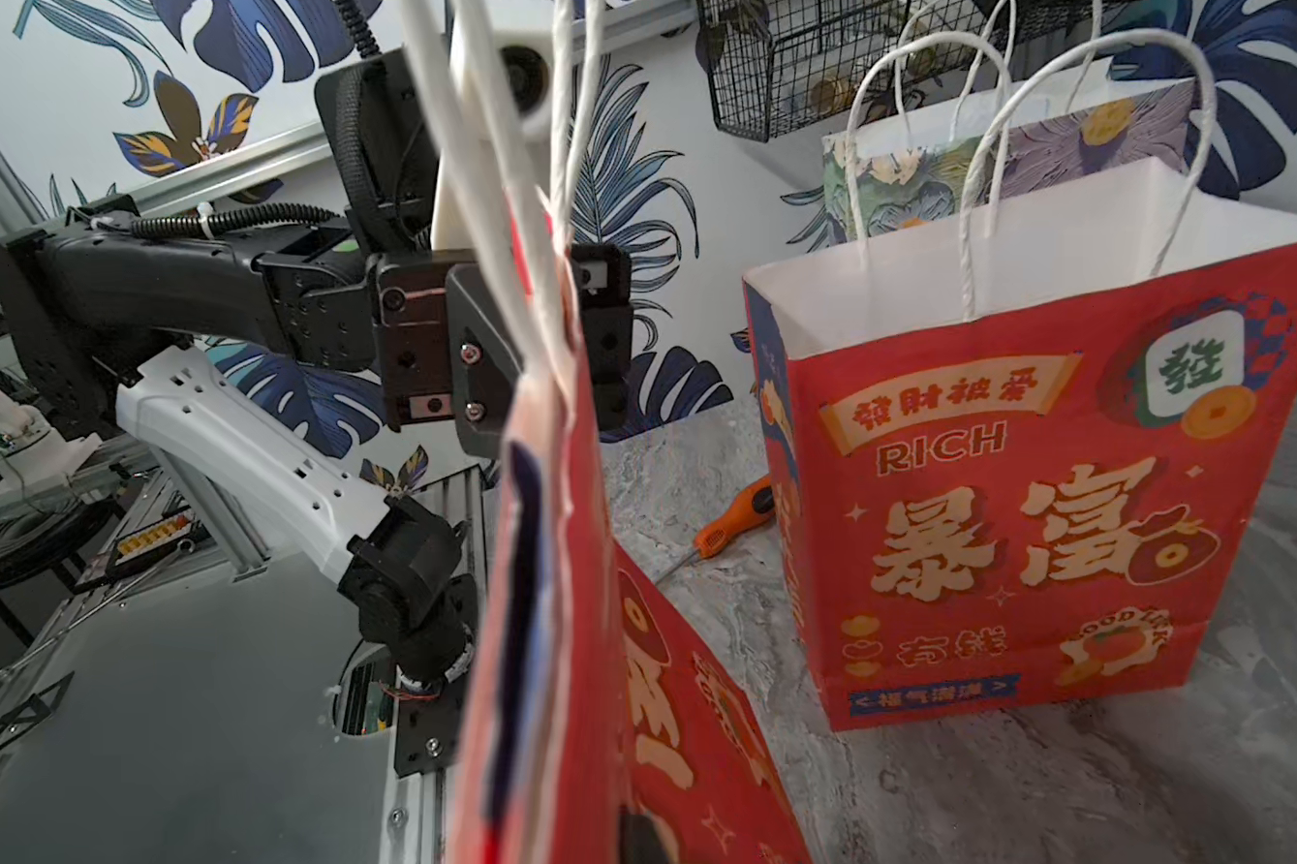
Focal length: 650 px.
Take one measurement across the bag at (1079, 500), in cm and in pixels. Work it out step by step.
Real size: about 27.9 cm
Endpoints: (1039, 190), (1104, 692)
Size in the image = sqrt((1104 - 1039)^2 + (692 - 190)^2) = 506 px
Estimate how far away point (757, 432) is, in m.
0.738
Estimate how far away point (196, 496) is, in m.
0.765
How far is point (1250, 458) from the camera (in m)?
0.301
